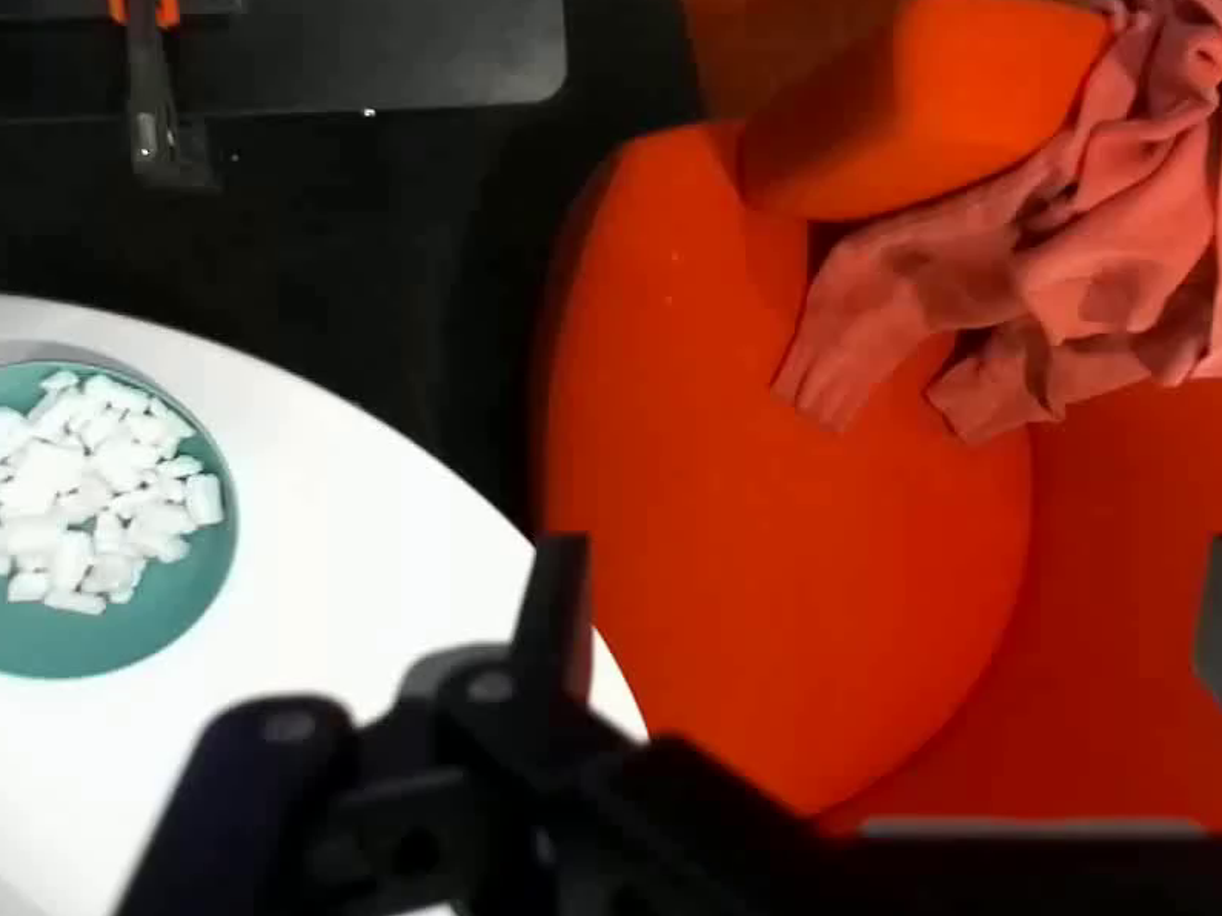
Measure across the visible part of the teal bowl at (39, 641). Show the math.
Actual size ≈ 17.5 cm
Opposite edges: (49, 361), (49, 678)
Size in the image = 678 - 361 = 317 px
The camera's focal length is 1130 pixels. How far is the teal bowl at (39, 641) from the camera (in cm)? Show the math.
Depth = focal length · actual size / size in the image = 1130 · 17.5 / 317 = 62.4 cm
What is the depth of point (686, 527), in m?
1.147
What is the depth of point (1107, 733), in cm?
112.6
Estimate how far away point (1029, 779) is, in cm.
116.7
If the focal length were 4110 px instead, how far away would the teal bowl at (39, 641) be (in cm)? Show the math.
Depth = focal length · actual size / size in the image = 4110 · 17.5 / 317 = 226.9 cm
